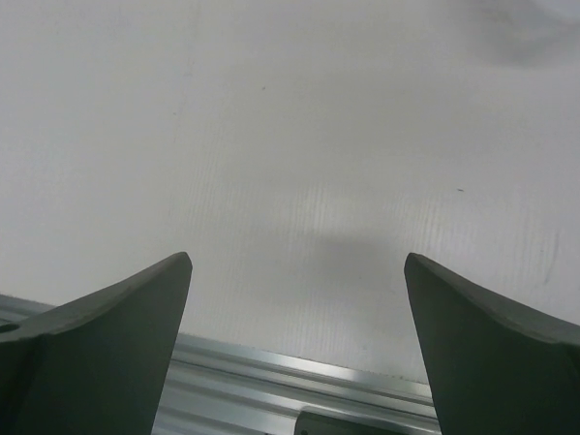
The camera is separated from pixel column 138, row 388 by 4.1 in.
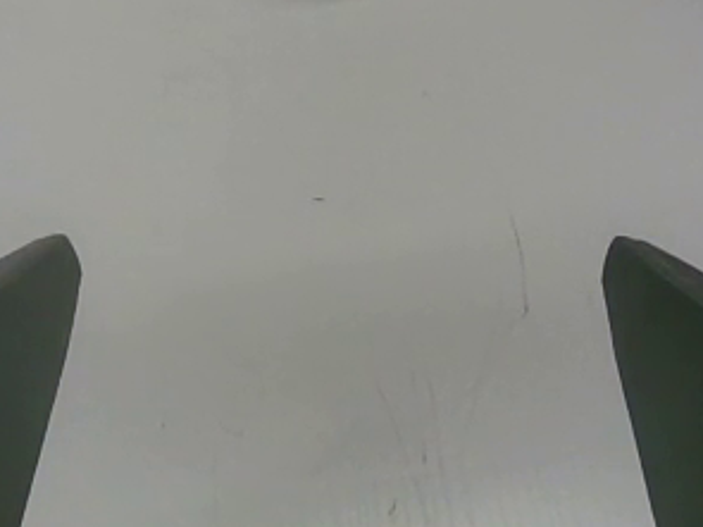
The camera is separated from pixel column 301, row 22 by 18.8 in.
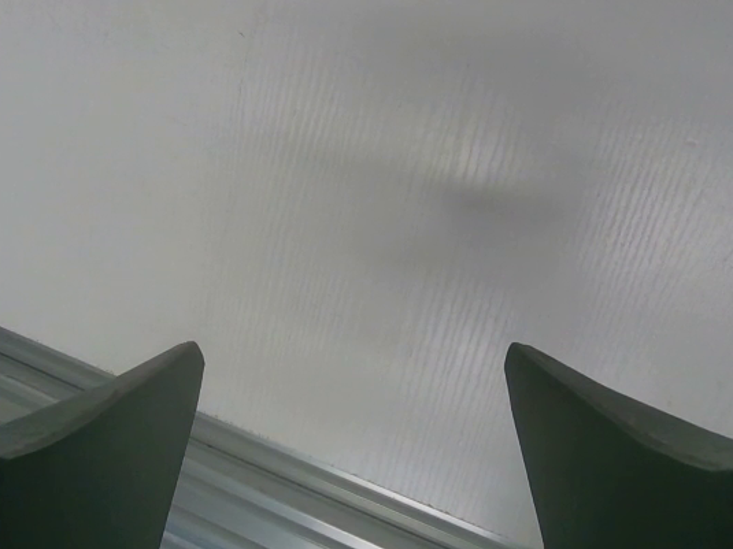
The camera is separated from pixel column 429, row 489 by 11.9 in.
